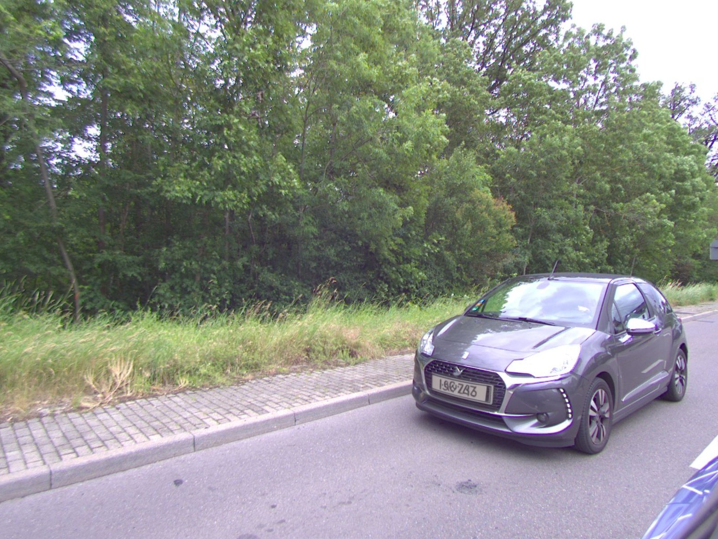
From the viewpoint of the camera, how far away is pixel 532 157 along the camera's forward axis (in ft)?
69.3

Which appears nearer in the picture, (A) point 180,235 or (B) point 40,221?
(B) point 40,221

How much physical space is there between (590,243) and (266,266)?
21700 millimetres

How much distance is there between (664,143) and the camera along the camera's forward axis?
2367cm

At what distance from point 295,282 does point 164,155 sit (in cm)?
498

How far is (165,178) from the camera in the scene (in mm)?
9756

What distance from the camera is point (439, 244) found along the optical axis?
17.3m

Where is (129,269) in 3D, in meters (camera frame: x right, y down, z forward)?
(-5.79, 0.01, 11.04)

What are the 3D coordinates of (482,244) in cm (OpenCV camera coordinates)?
(448, -87, 1660)

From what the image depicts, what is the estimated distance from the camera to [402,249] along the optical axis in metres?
15.7

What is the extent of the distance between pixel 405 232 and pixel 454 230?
2.19 metres

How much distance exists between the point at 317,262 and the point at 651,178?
20740 mm

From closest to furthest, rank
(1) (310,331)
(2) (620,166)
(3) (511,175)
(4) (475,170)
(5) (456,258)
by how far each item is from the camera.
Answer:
(1) (310,331)
(5) (456,258)
(4) (475,170)
(3) (511,175)
(2) (620,166)

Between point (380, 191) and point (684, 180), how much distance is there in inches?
815

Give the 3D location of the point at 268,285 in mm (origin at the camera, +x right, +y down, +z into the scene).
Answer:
(-2617, 439, 12846)

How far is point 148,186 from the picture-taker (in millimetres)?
10736

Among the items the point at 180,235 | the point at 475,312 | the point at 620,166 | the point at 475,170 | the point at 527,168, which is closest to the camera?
the point at 475,312

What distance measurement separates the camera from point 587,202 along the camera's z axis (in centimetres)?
2672

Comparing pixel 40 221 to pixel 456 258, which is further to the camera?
pixel 456 258

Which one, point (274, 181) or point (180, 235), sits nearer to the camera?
point (274, 181)

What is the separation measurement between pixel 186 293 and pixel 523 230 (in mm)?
16575

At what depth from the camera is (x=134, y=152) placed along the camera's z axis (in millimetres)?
10829

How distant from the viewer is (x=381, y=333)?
730 cm
